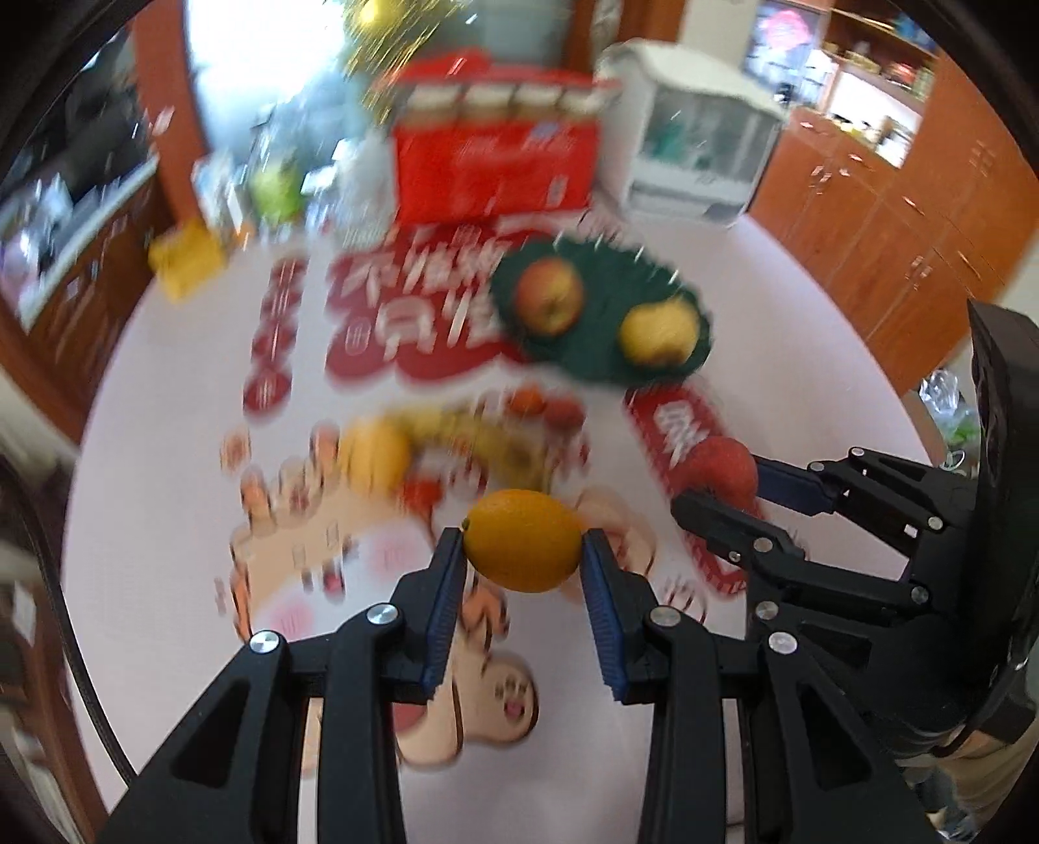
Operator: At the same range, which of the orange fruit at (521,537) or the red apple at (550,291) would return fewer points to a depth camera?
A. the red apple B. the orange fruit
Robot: B
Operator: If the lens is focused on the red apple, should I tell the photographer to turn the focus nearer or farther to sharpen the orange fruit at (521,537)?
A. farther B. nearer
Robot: B
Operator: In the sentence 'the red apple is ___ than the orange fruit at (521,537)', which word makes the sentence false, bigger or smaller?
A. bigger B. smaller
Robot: B
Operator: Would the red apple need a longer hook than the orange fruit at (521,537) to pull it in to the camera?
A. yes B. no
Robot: A
